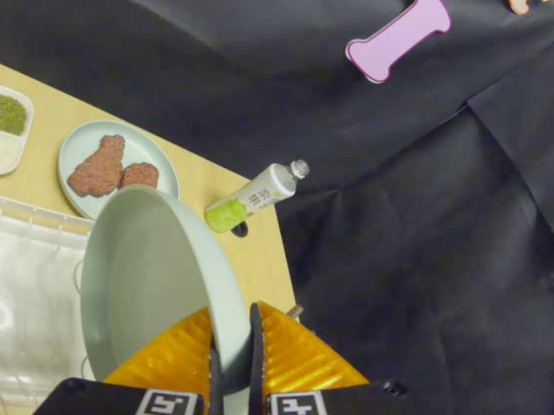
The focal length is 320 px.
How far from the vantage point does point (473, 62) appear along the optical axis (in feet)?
2.249

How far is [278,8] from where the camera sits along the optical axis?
1.547 ft

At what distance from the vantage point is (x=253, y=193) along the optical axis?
0.501 metres

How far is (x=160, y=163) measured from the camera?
1.762 feet

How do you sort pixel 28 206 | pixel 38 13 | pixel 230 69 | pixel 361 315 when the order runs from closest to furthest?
1. pixel 28 206
2. pixel 38 13
3. pixel 230 69
4. pixel 361 315

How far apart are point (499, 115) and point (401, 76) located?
39.5 cm

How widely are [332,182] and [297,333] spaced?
946 mm

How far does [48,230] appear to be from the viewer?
31.9cm

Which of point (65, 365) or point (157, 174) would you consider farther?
point (157, 174)

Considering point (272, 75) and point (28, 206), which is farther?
point (272, 75)

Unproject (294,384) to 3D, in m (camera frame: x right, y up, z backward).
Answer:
(0.007, -0.064, -0.084)

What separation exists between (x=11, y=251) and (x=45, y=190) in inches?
4.90

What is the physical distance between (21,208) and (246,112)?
1.741 feet

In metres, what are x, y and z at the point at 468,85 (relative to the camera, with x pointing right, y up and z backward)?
(0.594, 0.399, -0.764)

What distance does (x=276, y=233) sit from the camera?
74.8 cm

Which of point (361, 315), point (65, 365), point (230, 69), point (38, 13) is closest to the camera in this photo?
point (65, 365)

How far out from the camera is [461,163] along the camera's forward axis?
84.5 cm

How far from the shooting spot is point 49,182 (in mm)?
365

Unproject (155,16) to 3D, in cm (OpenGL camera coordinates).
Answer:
(-20.0, 37.5, -42.2)

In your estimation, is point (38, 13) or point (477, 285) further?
point (477, 285)

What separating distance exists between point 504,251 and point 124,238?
0.910m

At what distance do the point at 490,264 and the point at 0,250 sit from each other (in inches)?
40.78

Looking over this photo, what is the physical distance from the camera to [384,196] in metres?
0.984
